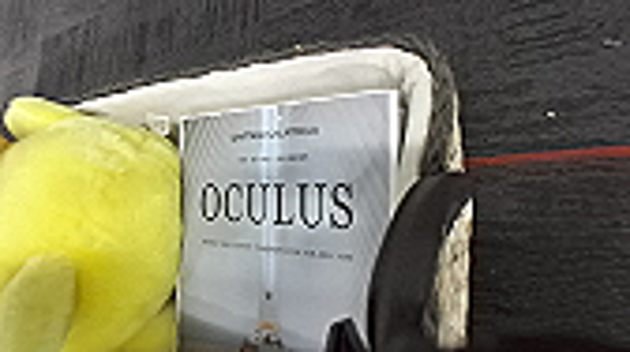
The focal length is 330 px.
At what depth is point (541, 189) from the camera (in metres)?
0.271

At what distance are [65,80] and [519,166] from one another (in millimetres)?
836

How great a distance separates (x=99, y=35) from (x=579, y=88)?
78.3cm

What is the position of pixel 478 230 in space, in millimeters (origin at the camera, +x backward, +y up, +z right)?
(-288, -45, 152)

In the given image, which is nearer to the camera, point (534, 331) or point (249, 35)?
point (534, 331)

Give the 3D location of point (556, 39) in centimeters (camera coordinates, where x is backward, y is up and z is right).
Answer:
(-28.4, 12.2, 21.9)

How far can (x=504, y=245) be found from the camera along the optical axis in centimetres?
27.7

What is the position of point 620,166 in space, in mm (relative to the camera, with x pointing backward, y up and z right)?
(-250, 9, 242)

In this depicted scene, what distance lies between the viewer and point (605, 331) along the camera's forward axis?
9.40 inches

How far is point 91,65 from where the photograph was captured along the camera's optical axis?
652 mm

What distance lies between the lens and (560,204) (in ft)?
0.865

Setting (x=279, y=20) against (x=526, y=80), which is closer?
(x=526, y=80)

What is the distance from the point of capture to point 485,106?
30.2cm

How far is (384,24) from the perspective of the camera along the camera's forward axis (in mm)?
365

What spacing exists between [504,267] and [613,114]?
14.9cm

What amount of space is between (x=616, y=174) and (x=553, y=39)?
0.414 ft

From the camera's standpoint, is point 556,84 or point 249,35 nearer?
point 556,84

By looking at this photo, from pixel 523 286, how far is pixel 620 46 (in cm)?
20.9

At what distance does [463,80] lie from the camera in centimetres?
31.5

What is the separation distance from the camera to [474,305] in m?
0.280

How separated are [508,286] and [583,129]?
143 mm
